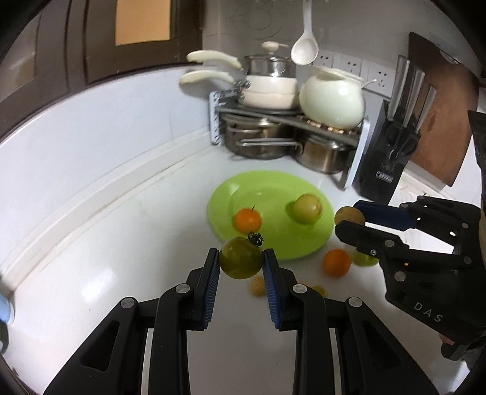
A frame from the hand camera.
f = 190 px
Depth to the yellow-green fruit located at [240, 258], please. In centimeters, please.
10.7 cm
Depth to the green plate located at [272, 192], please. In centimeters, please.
36.9 cm
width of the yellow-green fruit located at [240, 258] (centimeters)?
2.7 cm
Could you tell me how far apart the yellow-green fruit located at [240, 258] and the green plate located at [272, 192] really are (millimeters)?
275 mm
